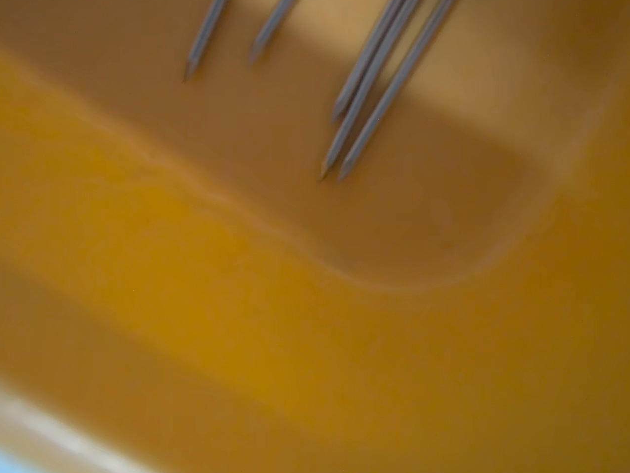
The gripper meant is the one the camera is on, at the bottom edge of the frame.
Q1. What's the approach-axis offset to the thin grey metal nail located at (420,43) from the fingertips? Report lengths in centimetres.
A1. 2.1 cm

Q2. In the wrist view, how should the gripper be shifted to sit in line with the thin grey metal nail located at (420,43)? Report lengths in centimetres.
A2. 2.1 cm to the right / 9.5 cm up

